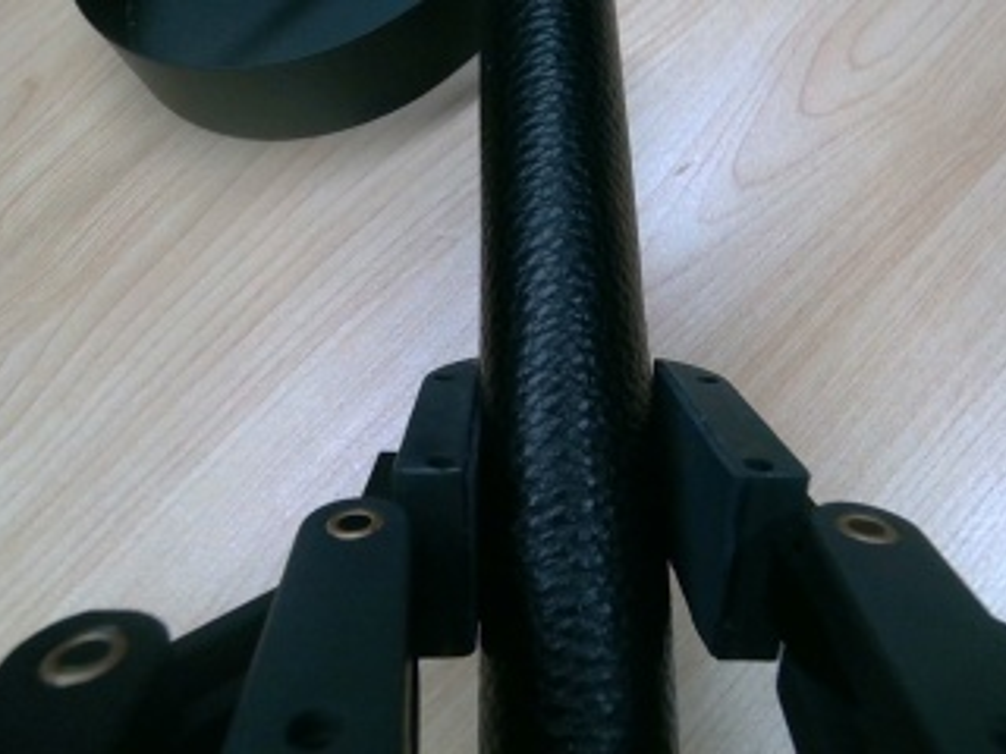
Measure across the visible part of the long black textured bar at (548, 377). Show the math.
Actual span ≈ 2.3 cm
Opposite edges: (482, 377), (649, 377)
Span in the image = 649 - 482 = 167 px
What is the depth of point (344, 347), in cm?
19.2
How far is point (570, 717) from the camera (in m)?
0.075
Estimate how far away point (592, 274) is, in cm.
9.6
